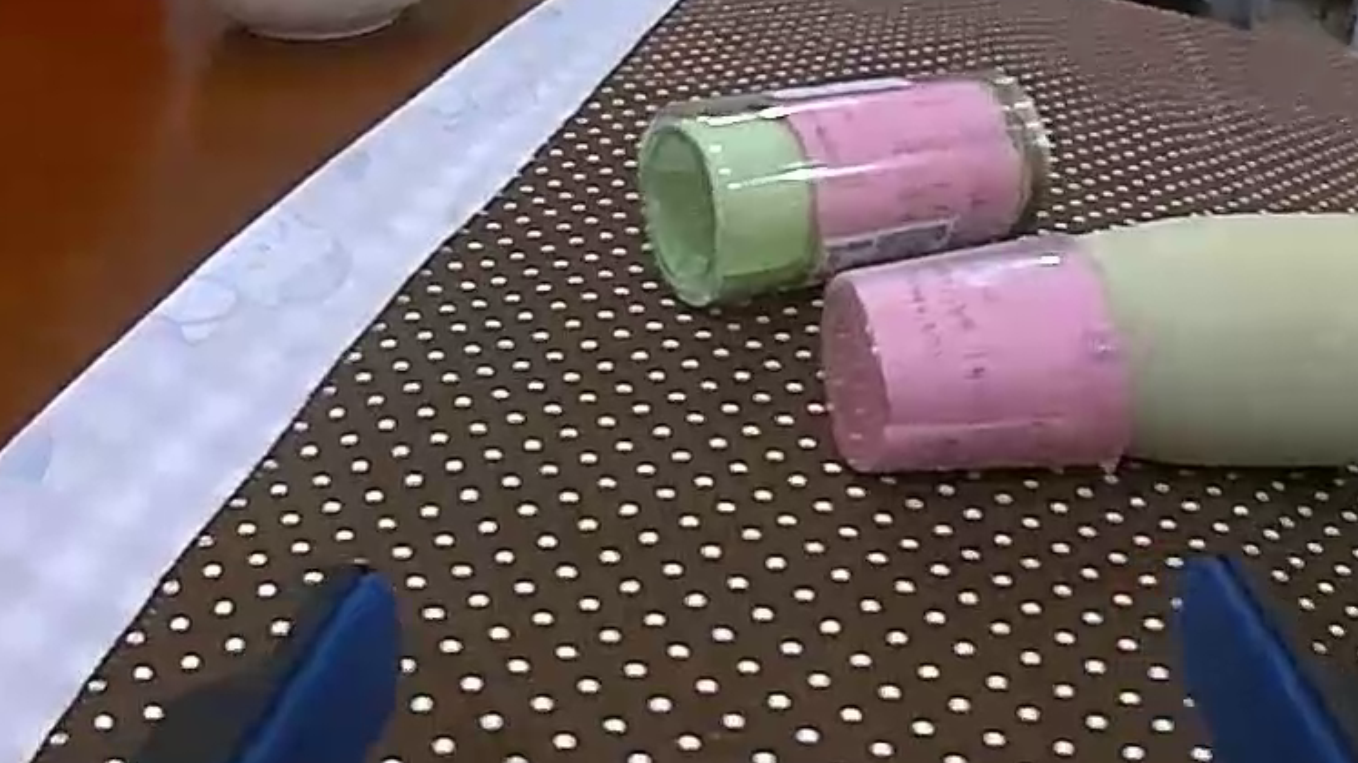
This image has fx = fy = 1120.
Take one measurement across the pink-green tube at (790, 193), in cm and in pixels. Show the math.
True size: about 14.1 cm
Endpoints: (643, 213), (1045, 161)
Apparent size = sqrt((1045 - 643)^2 + (213 - 161)^2) = 405 px
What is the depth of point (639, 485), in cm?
28.9
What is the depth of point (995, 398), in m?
0.28
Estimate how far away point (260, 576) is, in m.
0.24
